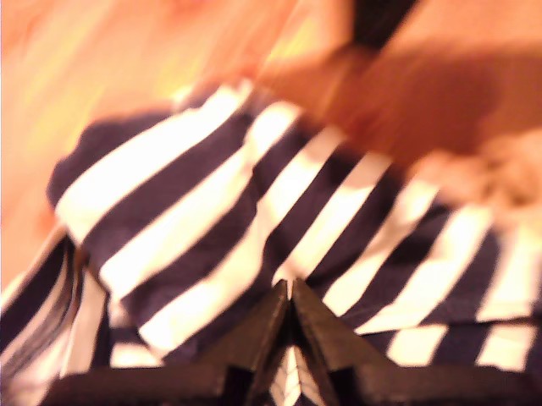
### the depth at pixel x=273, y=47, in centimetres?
Approximately 26.9 cm

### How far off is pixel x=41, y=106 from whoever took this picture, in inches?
Approximately 10.5 in

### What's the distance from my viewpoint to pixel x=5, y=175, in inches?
Approximately 9.6 in

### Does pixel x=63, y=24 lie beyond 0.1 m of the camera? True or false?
True

